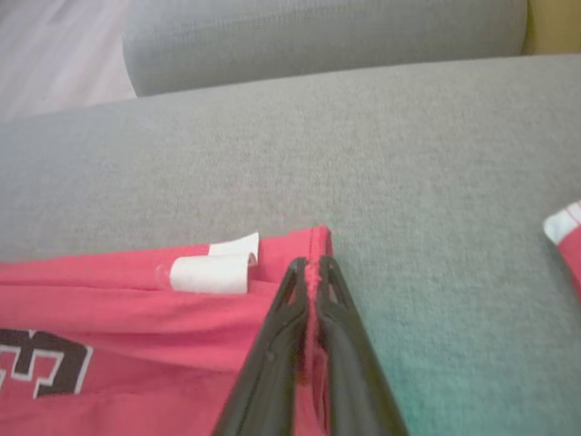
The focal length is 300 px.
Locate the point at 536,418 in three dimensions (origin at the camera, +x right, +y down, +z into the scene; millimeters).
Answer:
(98, 80, 103)

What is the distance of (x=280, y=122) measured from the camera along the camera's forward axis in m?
0.224

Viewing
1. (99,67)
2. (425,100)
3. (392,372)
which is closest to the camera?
(392,372)

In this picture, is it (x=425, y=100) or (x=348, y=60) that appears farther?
(x=348, y=60)

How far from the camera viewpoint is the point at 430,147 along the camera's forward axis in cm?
18.1

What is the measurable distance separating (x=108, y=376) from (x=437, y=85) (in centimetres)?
27.3

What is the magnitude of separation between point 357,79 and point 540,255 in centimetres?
18.3

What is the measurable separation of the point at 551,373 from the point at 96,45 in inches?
60.34

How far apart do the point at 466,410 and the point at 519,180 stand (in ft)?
0.400

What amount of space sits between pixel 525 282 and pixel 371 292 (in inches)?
2.80

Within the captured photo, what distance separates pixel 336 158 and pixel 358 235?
58 millimetres

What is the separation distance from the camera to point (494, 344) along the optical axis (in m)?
0.119

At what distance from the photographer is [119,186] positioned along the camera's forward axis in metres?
0.220

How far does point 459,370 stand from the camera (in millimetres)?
117

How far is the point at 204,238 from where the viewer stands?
0.582ft

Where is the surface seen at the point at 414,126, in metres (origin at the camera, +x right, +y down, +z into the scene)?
(0.081, -0.060, 0.194)

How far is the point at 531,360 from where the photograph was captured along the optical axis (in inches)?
4.46

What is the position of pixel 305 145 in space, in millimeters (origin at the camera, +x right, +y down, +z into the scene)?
(10, -48, 204)

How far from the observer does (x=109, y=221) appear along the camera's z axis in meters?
0.203

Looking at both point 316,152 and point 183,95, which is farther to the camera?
point 183,95

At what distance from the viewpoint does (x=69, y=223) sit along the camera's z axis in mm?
211

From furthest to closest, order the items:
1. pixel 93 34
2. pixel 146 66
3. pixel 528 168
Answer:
pixel 93 34 → pixel 146 66 → pixel 528 168

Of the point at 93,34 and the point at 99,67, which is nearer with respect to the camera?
the point at 99,67
